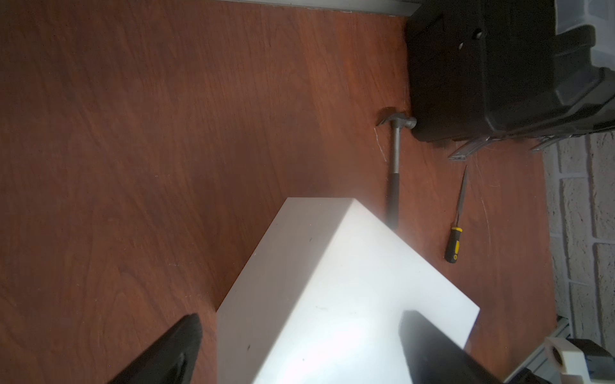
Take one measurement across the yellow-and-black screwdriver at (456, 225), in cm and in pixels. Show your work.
Physical size ≈ 17.7 cm
Edges: (450, 262), (466, 165)
Apparent size = sqrt((466 - 450)^2 + (262 - 165)^2) = 98 px
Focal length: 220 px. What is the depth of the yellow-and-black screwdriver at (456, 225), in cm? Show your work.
Distance from the camera = focal length * physical size / apparent size = 220 * 17.7 / 98 = 39.7 cm
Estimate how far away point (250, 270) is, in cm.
23.6
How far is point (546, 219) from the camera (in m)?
0.54
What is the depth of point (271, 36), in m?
0.28
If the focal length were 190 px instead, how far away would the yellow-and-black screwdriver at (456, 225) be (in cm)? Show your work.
Distance from the camera = focal length * physical size / apparent size = 190 * 17.7 / 98 = 34.3 cm
